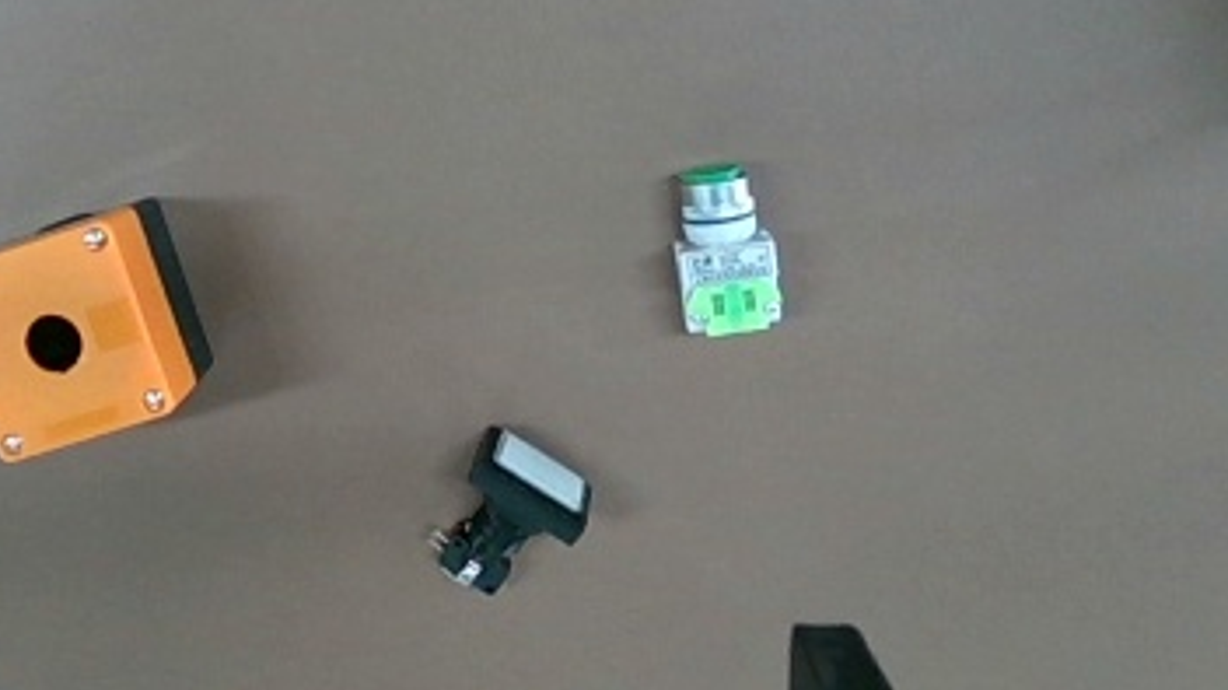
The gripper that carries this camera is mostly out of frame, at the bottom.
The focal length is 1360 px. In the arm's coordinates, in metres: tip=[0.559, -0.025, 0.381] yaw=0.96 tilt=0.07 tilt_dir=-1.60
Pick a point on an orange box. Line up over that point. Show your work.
Orange box: at (71, 323)
Spot straight below the gripper: (512, 182)
Error right in the image: about -0.163 m
Error up in the image: about -0.042 m
Image right, in the arm's axes = (cos(yaw), sin(yaw)) = (cos(0.96), sin(0.96)) = (0.574, 0.819)
Image up, in the arm's axes = (-sin(yaw), cos(yaw)) = (-0.819, 0.574)
Move = error right * image right + error up * image up = -0.163 * (0.574, 0.819) + (-0.042) * (-0.819, 0.574) = (-0.059, -0.158) m
Goal = tip + move = (0.559, -0.025) + (-0.059, -0.158) = (0.500, -0.183) m
Distance to move = sqrt((-0.059)^2 + (-0.158)^2) = 0.169 m
Lined up before the move (within 0.02 m)? 0.169 >= 0.02, so no
